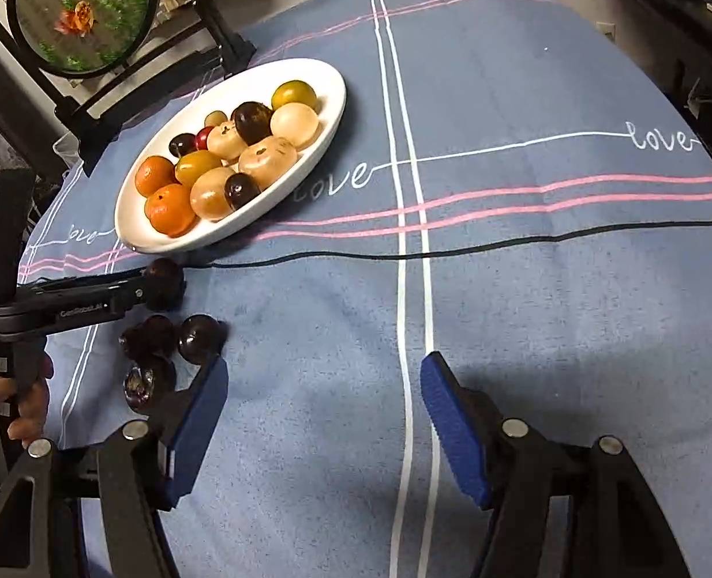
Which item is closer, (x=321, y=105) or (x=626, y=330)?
(x=626, y=330)

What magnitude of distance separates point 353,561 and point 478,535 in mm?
57

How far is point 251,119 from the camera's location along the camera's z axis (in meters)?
0.265

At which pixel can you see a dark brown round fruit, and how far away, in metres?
(167, 284), 0.238 metres

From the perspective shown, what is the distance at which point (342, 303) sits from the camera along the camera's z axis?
194mm

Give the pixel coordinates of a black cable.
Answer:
(504,244)

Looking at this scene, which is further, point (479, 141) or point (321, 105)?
point (321, 105)

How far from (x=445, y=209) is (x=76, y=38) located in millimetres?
615

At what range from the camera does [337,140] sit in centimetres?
26.8

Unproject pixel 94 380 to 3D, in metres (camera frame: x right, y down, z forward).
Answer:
(-0.228, 0.086, 0.244)

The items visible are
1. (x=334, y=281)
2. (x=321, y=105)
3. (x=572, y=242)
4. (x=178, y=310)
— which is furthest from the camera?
(x=321, y=105)

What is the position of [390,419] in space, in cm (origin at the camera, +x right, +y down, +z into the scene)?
(1.7, 6.2, 16.0)

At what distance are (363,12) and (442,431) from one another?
0.490 meters

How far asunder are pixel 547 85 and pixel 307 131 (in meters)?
0.197

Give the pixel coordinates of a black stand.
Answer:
[83, 2]

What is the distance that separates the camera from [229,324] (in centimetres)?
22.1

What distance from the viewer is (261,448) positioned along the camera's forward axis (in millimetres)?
172

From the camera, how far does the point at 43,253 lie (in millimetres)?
401

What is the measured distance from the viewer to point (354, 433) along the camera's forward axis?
0.532 feet

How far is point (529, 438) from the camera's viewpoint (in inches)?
2.88

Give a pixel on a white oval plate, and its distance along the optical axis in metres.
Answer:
(331,123), 0.237 metres
